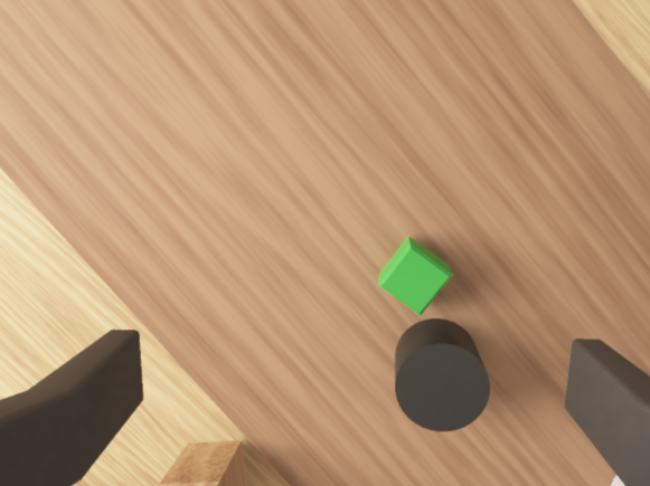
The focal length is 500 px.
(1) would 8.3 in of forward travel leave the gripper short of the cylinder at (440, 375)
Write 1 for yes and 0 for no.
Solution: 0
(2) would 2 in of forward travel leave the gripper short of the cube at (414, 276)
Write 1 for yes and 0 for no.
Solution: 1
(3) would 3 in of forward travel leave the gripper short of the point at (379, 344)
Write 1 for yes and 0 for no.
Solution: 1
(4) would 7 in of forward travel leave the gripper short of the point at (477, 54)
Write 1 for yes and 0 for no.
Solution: 0
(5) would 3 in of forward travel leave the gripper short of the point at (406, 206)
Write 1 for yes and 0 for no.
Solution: 1
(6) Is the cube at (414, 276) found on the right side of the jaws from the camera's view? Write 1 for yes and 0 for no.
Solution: 1
